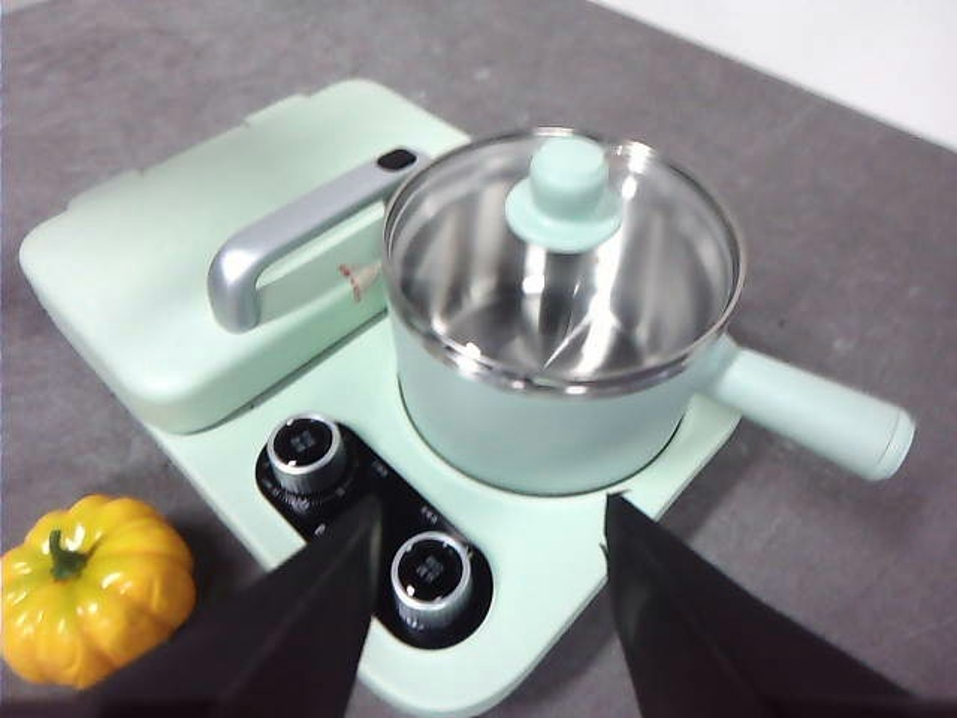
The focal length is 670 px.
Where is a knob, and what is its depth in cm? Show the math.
Pixel: (304, 449)
Edge pixels: (294, 415), (320, 492)
Size in pixels = √((320 - 294)² + (492 - 415)²) = 81 px
Real size ≈ 3.8 cm
Depth = focal length · real size / size in pixels = 670 · 3.8 / 81 = 31.4 cm
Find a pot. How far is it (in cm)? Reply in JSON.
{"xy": [562, 232], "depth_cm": 27.5}
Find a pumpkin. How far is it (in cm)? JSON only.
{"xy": [97, 579], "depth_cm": 29.4}
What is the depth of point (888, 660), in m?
0.329
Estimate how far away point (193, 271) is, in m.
0.359
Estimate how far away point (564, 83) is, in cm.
66.2
